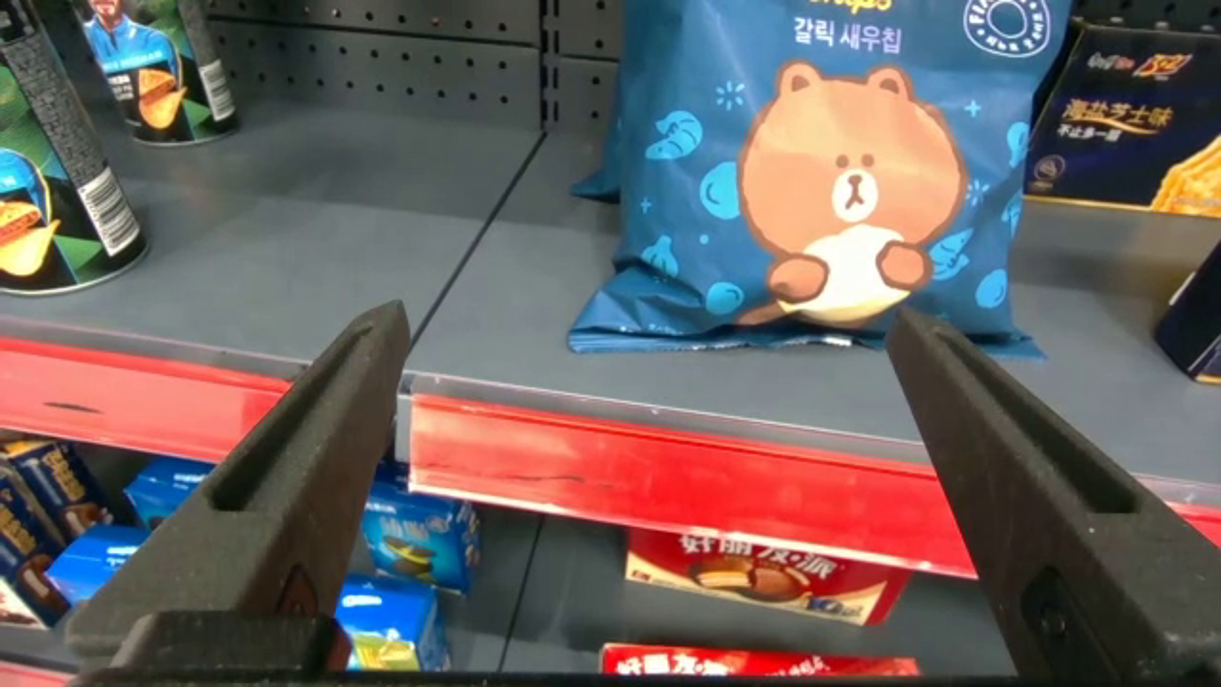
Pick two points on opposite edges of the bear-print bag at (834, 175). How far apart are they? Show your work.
Physical size ≈ 19.6 cm
Opposite edges: (599, 173), (1021, 177)
Size in the image = √((1021 - 599)² + (177 - 173)²) = 422 px
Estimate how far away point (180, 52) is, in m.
0.35
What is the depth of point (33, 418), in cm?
27.4
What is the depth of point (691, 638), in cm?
53.2
